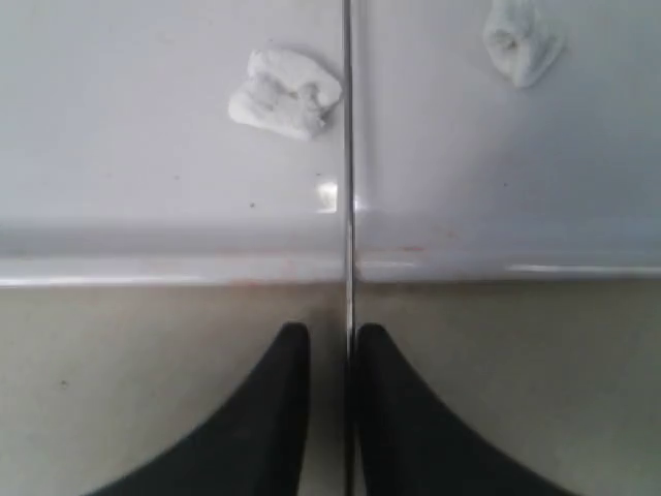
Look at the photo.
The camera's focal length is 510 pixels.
- ok so the spot at pixel <637, 168> and the spot at pixel <328, 470>, which one is further away from the camera in this shot
- the spot at pixel <637, 168>
- How far away does the spot at pixel <287, 346> sit from the point where this was shot? A rough figure will do.
- 101 millimetres
- I'm trying to figure out how much farther back the spot at pixel <546, 85> is than the spot at pixel <296, 243>. Any idea? A rough figure will do.
- 25 millimetres
- Is the distance from the camera to the spot at pixel <633, 235> smaller than the distance from the camera to the spot at pixel <95, 432>?
- no
- Please compute the straight-line distance between the spot at pixel <637, 168> and the spot at pixel <296, 243>. A rough figure will do.
- 104 millimetres
- Straight-line distance, the spot at pixel <633, 235> to the spot at pixel <546, 85>? A rough figure will do.
- 51 millimetres
